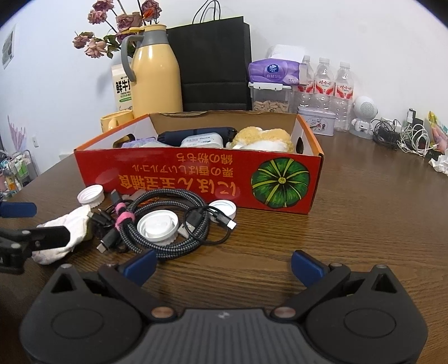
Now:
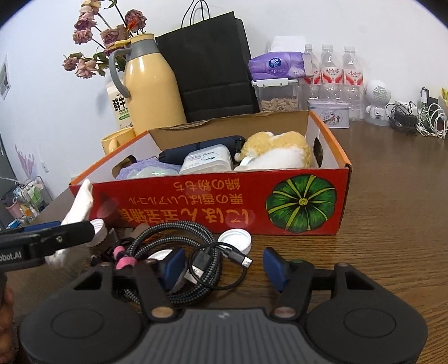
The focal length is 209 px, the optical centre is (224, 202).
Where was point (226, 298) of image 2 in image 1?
[212, 253]
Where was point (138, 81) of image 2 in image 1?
[145, 68]
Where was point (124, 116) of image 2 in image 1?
[125, 99]
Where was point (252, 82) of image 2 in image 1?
[250, 83]
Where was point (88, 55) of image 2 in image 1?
[98, 35]
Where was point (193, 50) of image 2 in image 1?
[199, 46]
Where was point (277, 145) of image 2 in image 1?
[265, 137]
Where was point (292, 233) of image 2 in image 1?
[270, 208]
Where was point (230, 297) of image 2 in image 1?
[215, 252]
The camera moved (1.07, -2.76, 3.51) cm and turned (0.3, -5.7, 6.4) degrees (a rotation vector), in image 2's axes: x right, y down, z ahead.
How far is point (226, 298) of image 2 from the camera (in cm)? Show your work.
Same point in image 1: (212, 253)
Lens distortion: too large to triangulate
Depth: about 14.8 cm
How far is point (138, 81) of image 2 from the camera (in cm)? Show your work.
Same point in image 1: (145, 68)
Lens distortion: too large to triangulate
Depth: about 38.9 cm
